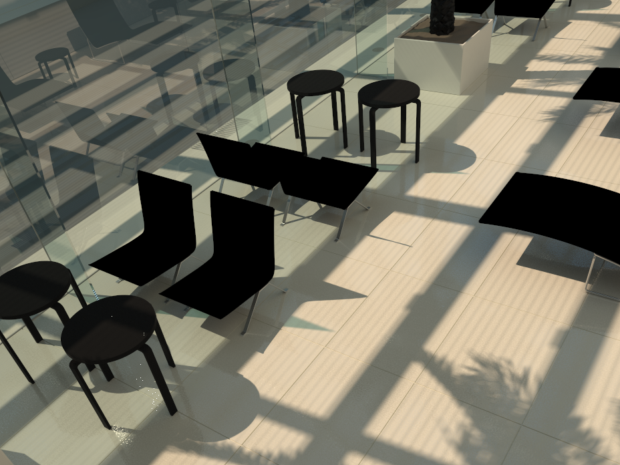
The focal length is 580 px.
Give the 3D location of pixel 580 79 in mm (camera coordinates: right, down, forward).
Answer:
(3642, -2008, 8454)

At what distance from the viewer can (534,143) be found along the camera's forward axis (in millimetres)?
7153

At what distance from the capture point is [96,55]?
5.55 metres

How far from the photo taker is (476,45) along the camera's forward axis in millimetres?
8475

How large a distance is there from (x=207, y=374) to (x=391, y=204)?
2857 mm

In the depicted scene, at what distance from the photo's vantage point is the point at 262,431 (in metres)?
4.10

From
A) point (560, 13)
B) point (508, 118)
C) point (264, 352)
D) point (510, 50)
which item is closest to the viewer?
point (264, 352)

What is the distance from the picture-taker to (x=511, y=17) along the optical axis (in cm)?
1073

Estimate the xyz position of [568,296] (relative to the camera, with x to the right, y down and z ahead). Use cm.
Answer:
(219, 54, 496)

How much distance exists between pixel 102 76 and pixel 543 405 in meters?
4.70

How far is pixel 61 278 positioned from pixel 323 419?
2.36 m

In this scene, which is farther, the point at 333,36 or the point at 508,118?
the point at 333,36

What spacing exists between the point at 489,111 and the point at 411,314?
3991 millimetres

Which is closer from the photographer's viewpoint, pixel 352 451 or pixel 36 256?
pixel 352 451

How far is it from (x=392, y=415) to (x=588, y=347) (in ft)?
5.43

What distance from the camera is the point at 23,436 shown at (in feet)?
14.1

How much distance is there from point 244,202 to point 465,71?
460 centimetres

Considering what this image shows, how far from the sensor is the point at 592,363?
4.33 m

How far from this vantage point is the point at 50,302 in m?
4.39

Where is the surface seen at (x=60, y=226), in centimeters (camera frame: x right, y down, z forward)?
(-210, -4, 498)

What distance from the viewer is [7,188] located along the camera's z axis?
503 cm

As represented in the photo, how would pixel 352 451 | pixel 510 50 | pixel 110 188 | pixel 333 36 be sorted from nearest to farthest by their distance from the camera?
pixel 352 451 < pixel 110 188 < pixel 333 36 < pixel 510 50
